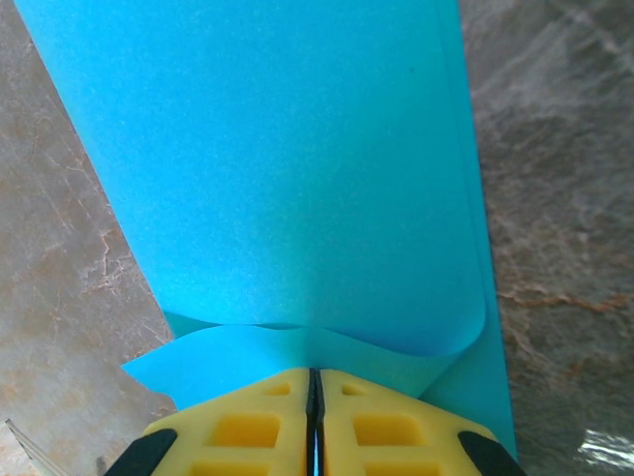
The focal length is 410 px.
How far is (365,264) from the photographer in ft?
0.236

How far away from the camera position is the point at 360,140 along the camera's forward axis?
0.062 meters

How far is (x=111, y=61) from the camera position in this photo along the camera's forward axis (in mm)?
87

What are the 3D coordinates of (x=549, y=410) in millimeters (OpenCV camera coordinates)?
(36, 27, 62)

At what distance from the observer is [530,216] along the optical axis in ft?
0.168

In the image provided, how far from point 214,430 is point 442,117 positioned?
5.9 cm

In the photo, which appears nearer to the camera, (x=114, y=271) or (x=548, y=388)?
(x=548, y=388)

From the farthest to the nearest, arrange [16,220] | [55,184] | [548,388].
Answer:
1. [16,220]
2. [55,184]
3. [548,388]

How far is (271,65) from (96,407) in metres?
0.241

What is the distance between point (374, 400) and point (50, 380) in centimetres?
28.8

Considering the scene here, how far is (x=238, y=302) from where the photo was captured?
0.325 feet

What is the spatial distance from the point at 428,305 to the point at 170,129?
6.3 centimetres

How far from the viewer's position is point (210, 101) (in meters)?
0.075

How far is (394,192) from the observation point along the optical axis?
0.062 m

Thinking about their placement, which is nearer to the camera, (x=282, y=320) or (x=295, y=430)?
(x=295, y=430)

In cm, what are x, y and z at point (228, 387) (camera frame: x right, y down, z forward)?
(-2.6, 4.3, 11.6)

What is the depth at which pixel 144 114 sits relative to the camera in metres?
0.088
